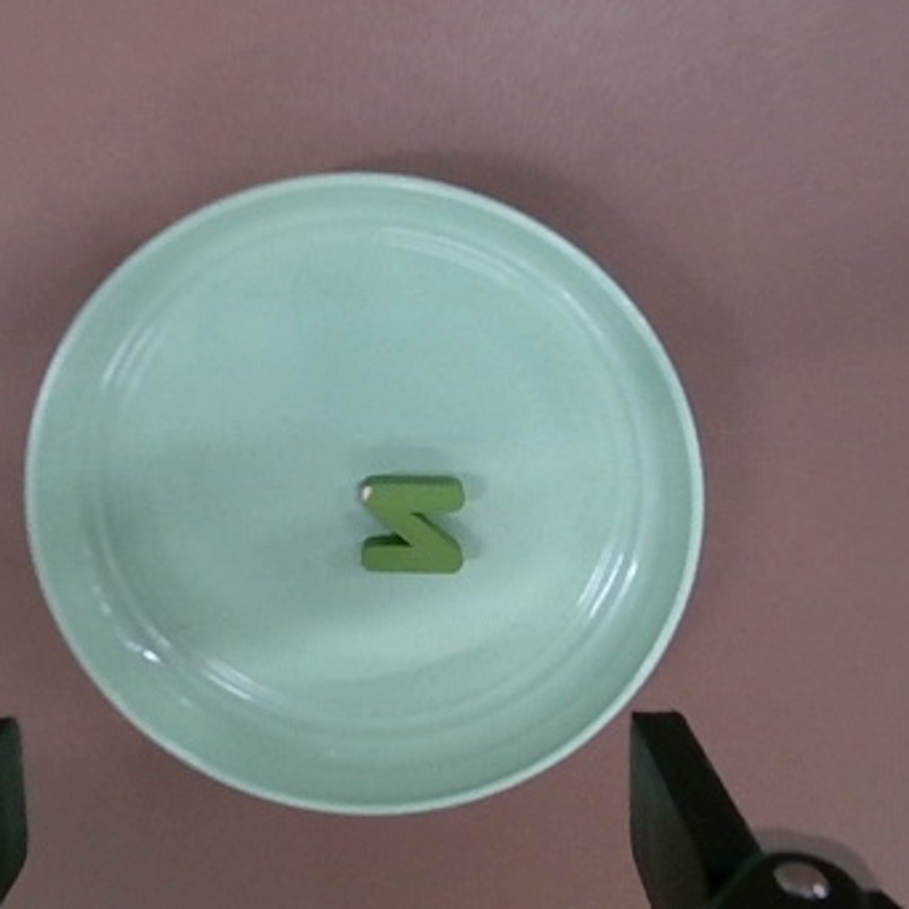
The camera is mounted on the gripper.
1. Poking the green plate located at <205, 384> so it moves away from the image's vertical centre line: right or left side?
right
2. To move the green plate located at <205, 384> closer to the middle of the picture, which way would it have to go, left or right?
right
